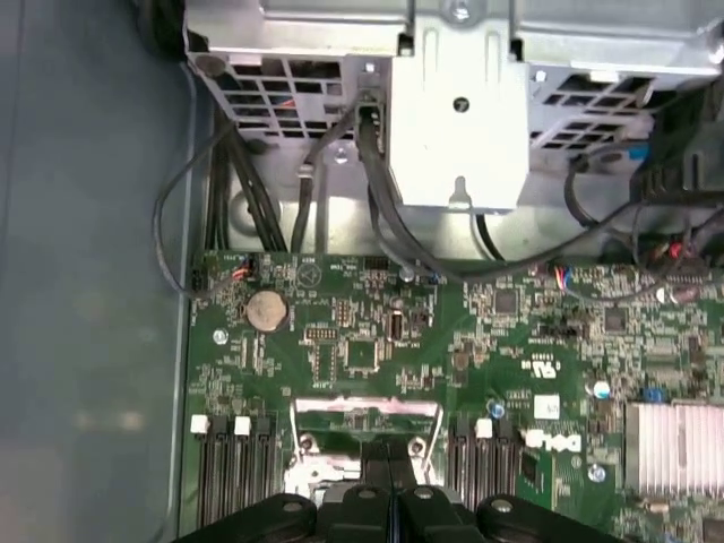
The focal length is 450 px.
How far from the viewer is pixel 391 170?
6.04 inches

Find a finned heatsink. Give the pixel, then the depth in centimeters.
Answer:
(673, 448), 21.9 centimeters

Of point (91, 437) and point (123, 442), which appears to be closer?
point (91, 437)

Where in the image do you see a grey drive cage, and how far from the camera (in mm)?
(457, 113), 154 mm

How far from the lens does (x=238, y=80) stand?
17.9 centimetres

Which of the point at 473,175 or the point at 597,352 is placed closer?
the point at 473,175

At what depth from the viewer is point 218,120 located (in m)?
0.229

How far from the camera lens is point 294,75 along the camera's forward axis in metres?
0.174

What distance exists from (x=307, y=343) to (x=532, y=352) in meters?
0.116

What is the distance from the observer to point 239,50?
157 mm

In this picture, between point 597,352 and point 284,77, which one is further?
point 597,352

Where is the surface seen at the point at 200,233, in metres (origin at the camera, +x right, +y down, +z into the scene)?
(-0.086, -0.023, 0.241)

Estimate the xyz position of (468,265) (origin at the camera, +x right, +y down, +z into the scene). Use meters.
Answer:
(0.056, -0.006, 0.232)

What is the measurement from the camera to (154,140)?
18.8 centimetres

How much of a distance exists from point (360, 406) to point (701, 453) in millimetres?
171

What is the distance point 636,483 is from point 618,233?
12.5 centimetres

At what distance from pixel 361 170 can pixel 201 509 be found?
19.4 centimetres

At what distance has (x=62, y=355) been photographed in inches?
5.11

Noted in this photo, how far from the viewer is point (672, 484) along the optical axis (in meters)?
0.219
